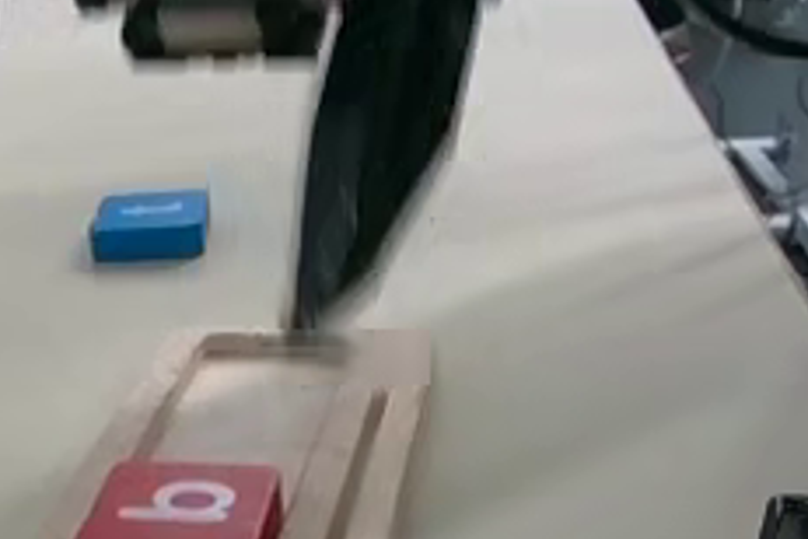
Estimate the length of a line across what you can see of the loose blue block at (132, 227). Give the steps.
Actual span ≈ 3.1 cm
Edge pixels: (87, 230), (206, 224)
Span in pixels = √((206 - 87)² + (230 - 224)²) = 119 px
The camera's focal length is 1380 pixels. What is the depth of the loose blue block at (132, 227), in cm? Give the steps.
Distance = focal length × actual span / span in pixels = 1380 × 3.1 / 119 = 35.9 cm
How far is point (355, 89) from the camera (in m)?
0.197
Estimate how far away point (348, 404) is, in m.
0.262
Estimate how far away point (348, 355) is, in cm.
28.3
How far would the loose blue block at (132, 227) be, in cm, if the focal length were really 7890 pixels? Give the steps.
Distance = focal length × actual span / span in pixels = 7890 × 3.1 / 119 = 205.5 cm
